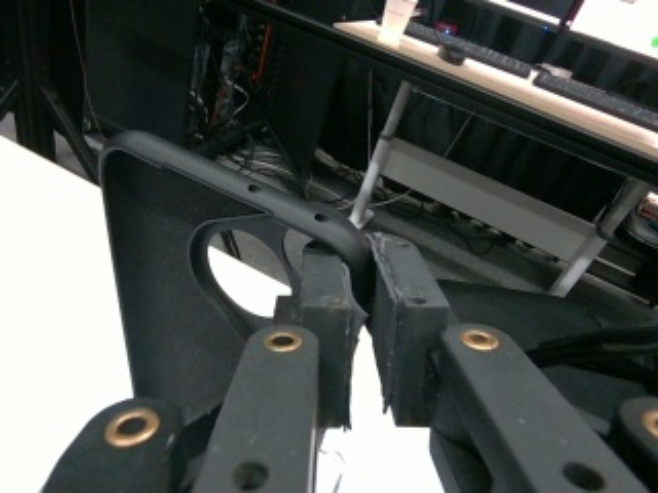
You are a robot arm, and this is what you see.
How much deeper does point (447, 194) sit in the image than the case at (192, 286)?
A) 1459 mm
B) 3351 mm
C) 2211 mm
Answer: A) 1459 mm
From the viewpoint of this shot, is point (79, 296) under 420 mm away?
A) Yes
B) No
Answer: A) Yes
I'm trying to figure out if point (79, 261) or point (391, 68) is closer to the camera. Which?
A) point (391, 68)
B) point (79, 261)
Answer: B) point (79, 261)
